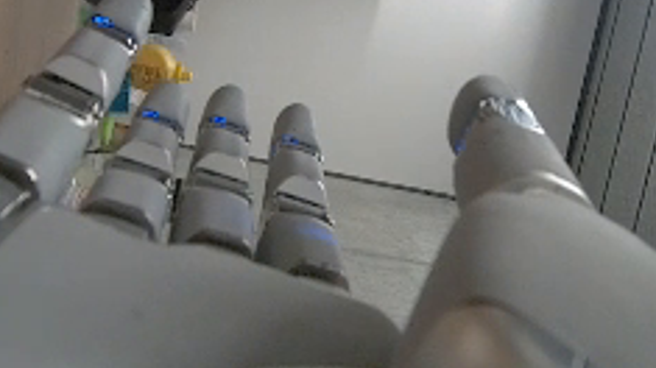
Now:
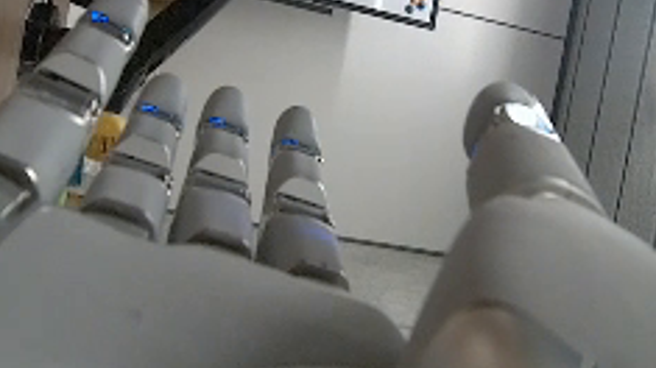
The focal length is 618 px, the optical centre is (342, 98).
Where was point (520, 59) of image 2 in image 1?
[557, 8]
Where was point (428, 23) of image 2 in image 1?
out of view
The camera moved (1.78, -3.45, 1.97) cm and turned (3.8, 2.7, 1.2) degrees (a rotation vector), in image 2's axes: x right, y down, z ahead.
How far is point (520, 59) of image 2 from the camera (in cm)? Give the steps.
Match in image 1: (557, 8)
Lens distortion: small, but non-square pixels can throw off triangulation
Estimated depth ≈ 238.9 cm
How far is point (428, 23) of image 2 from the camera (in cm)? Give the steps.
Match in image 1: out of view, so can't triangulate
Estimated depth ≈ 211.8 cm
